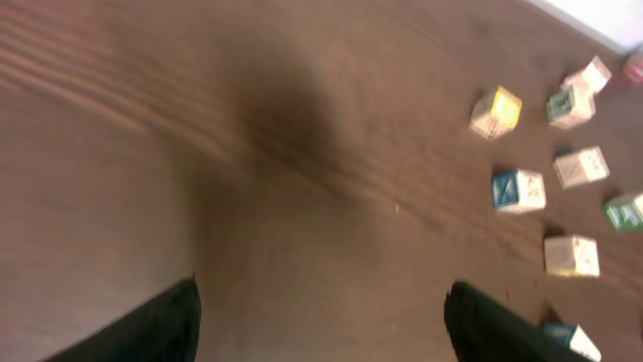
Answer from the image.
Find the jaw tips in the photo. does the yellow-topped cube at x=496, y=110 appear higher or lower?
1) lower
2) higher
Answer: 2
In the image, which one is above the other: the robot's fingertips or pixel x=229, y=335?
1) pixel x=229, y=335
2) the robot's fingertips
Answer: 2
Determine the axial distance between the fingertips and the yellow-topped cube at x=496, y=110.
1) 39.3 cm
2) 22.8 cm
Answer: 2
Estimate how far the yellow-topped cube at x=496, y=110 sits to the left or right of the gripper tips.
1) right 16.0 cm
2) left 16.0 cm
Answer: 1
